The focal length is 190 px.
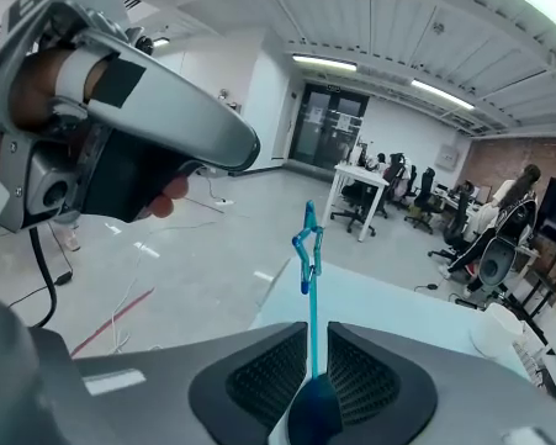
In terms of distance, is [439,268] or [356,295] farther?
[439,268]

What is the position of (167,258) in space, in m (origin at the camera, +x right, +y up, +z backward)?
(-0.828, -0.252, -1.312)

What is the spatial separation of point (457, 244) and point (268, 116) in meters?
4.105

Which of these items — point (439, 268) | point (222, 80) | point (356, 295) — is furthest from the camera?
point (222, 80)

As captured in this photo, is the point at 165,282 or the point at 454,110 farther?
the point at 454,110

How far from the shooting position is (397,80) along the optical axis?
108.83 inches

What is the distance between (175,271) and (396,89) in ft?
15.544

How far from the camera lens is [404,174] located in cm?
273.9

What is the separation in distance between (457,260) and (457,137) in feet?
12.561

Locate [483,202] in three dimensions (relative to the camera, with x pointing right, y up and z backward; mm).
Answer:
(3606, 431, -2085)

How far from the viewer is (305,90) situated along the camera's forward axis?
4313 mm

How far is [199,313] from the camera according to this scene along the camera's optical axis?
0.957 meters

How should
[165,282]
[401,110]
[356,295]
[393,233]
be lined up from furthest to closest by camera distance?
1. [401,110]
2. [393,233]
3. [165,282]
4. [356,295]

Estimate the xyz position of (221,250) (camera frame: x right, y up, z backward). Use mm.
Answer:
(-463, -225, -1507)

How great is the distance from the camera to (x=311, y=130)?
14.941 feet

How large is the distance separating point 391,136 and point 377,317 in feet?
15.961

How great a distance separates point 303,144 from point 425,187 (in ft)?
10.419

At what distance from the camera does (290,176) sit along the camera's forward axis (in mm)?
4523

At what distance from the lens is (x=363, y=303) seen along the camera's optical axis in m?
0.343

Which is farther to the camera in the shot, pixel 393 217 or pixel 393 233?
pixel 393 217

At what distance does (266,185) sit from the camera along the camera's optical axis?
11.298 ft

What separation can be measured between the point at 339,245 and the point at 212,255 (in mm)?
1231

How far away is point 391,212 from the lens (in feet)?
11.572
